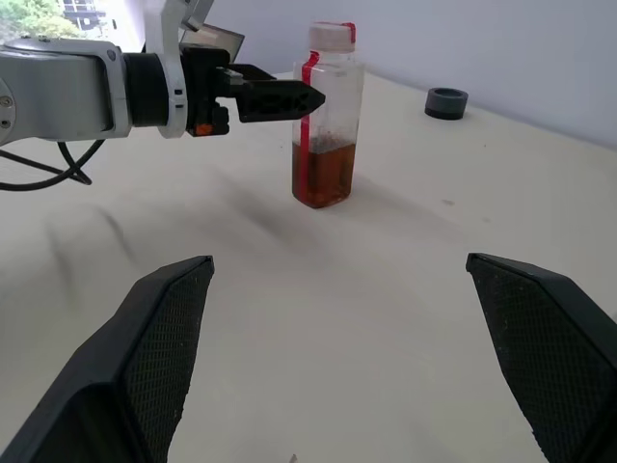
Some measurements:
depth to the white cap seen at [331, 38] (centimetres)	28.9
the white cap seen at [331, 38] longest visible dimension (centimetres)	3.6
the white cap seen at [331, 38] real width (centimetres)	2.2
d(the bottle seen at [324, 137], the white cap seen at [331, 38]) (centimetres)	7.9
